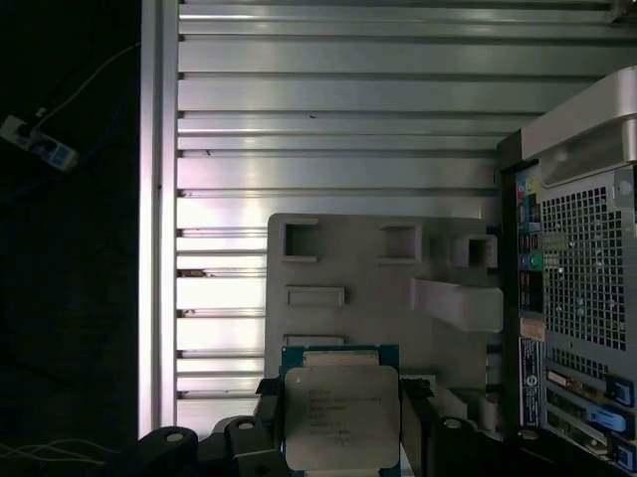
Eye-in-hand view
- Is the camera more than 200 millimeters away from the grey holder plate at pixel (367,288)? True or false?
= true
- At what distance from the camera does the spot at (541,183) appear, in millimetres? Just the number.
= 340
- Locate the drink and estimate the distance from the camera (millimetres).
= drink not visible
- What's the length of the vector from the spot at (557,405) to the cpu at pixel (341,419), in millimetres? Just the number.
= 294
